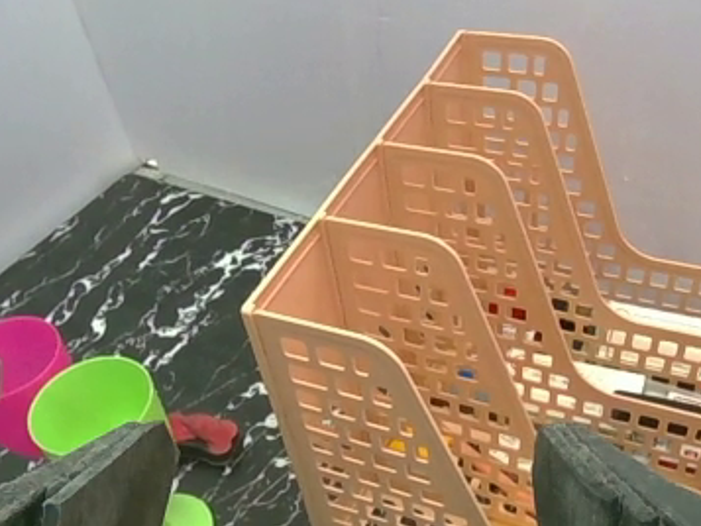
How far does the green cup @ (99, 395) sit to either side of the jaws (metres)?
Probably 0.188 metres left.

Give the depth of the green cup @ (99, 395) relative to the camera. Report lengths in metres.
Around 0.537 metres.

